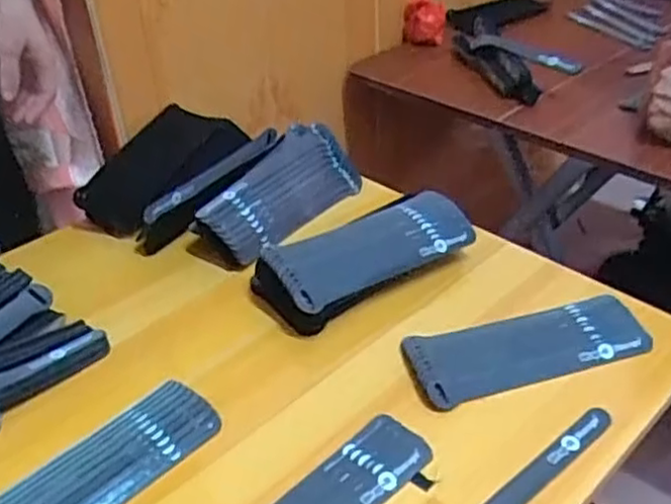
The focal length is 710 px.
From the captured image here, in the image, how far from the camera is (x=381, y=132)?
3.713 ft

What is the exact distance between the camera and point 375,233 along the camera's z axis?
67.8 centimetres

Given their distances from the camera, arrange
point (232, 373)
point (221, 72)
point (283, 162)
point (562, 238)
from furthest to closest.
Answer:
point (562, 238) > point (221, 72) > point (283, 162) > point (232, 373)

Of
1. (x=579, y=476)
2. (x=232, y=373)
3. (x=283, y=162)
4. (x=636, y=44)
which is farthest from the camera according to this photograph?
(x=636, y=44)

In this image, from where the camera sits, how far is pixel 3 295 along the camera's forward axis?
616 mm

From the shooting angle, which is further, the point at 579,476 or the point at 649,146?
the point at 649,146

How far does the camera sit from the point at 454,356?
1.912 ft

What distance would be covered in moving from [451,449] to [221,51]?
2.017ft

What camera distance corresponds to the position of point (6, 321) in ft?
1.997

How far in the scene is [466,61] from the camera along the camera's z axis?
1013 millimetres

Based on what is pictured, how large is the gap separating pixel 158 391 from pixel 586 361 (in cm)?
34.4

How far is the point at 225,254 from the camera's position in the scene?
70.3cm

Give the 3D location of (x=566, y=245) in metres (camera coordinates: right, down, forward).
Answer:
(0.584, -0.017, 1.779)

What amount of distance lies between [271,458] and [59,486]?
5.74 inches

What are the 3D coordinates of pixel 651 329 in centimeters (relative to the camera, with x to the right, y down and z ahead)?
(26.8, 6.6, 59.5)

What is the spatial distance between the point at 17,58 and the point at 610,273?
782mm

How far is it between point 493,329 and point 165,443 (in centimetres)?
28.4

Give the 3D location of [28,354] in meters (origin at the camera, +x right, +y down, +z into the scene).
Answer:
(-0.247, 0.083, 0.583)

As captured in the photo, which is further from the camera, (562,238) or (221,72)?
(562,238)

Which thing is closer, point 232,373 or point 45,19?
point 232,373

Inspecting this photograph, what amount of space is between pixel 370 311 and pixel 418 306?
50mm

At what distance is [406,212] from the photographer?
698mm

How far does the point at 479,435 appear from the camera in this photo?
527mm
